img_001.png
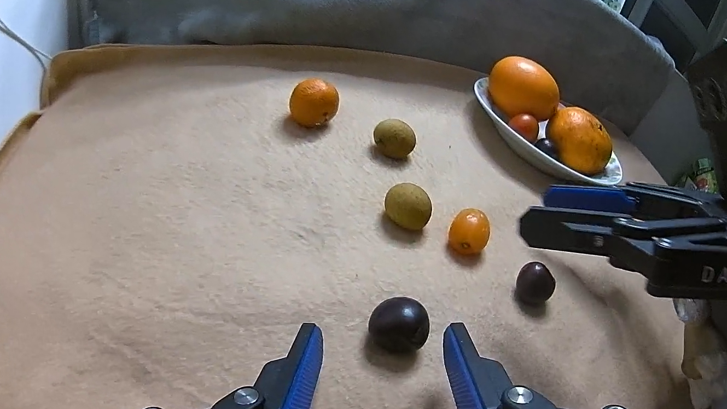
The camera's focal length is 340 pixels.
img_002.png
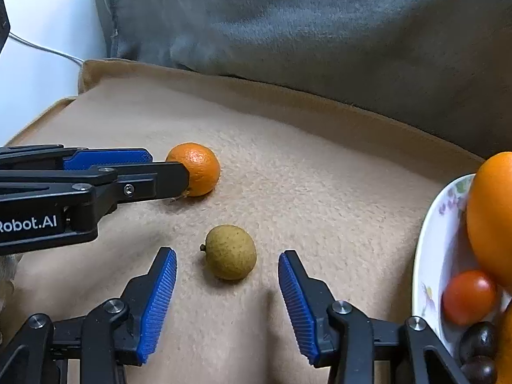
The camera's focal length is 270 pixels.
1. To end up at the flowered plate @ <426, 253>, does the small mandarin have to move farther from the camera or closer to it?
Closer.
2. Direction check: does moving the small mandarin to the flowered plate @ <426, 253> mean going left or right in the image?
Right.
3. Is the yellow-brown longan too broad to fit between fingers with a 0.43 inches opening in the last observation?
Yep.
